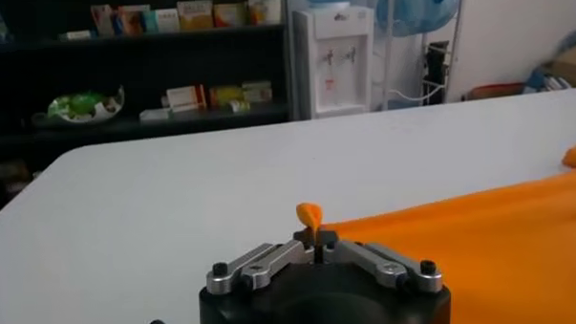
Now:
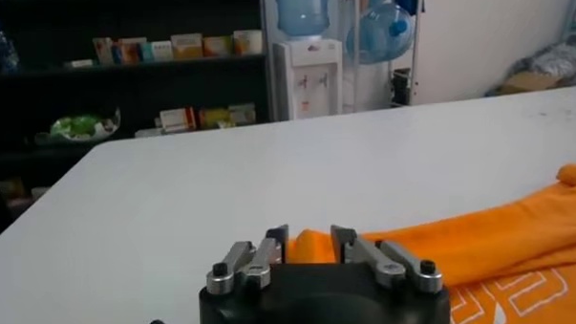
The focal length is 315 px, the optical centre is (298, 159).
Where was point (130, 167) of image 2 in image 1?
[98, 196]
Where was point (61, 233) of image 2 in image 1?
out of view
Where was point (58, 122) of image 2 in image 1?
[55, 102]
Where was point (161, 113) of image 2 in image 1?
[168, 91]
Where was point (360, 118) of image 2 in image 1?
[425, 115]
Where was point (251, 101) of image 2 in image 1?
[268, 79]
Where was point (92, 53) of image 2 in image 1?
[90, 22]
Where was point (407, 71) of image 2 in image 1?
[445, 45]
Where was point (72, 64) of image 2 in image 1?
[67, 36]
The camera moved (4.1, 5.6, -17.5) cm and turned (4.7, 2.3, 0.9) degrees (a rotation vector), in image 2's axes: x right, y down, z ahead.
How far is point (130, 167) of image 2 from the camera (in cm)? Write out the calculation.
Same point in image 1: (98, 196)
Lens distortion: small
With the camera's turn undone = (98, 196) rotated by (-4.7, -2.3, -0.9) degrees = (78, 227)
Shift in y = 227 - 167 = 60 px
Pixels from centre = 227 - 159 = 68 px
Depth = (focal length * move down - pixels from centre * move ahead) / shift = (315 * 5.6 - 68 * (-17.5)) / 60 = (1764 - (-1190)) / 60 = 2954 / 60 = 49.2 cm
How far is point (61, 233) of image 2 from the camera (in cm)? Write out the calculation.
Same point in image 1: out of view, so can't triangulate
Depth ~ 34.3 cm
